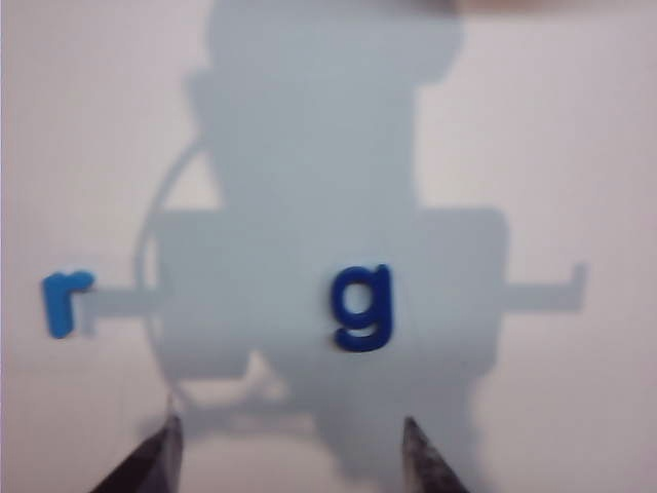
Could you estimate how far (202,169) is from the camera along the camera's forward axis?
0.165 meters

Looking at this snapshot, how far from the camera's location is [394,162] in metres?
0.167

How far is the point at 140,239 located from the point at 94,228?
0.63 inches

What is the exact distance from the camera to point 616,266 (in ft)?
0.581

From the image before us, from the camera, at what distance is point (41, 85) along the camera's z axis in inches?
6.22

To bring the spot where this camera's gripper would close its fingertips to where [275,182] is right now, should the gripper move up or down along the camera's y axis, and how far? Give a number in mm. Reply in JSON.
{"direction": "up", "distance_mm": 60}

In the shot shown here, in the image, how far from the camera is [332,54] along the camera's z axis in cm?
16.0

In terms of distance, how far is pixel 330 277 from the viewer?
17.4 cm

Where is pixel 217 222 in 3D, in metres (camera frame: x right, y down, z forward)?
(-0.042, -0.008, 0.169)

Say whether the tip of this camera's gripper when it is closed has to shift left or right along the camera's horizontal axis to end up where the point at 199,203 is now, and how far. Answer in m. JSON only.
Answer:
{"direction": "left", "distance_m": 0.039}

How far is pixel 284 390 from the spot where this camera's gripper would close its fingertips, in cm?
8.9

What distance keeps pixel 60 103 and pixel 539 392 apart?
0.206 meters

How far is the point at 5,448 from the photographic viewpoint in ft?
0.597

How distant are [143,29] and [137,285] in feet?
0.290

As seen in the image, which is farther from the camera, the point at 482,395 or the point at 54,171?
the point at 482,395

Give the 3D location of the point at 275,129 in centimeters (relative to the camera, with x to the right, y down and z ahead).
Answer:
(-2.1, -4.0, 16.3)

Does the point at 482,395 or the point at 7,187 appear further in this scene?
the point at 482,395

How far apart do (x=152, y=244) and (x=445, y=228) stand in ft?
0.350

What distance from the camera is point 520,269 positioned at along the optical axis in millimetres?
176

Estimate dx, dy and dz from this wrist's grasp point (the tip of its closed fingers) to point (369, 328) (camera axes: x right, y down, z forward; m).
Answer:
(0.022, -0.006, 0.081)

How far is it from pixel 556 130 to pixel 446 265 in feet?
0.202

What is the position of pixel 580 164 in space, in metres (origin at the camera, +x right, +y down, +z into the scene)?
(0.089, -0.029, 0.169)

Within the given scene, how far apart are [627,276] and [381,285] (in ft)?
0.310

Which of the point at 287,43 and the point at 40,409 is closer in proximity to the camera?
the point at 287,43

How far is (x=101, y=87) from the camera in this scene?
15.9cm
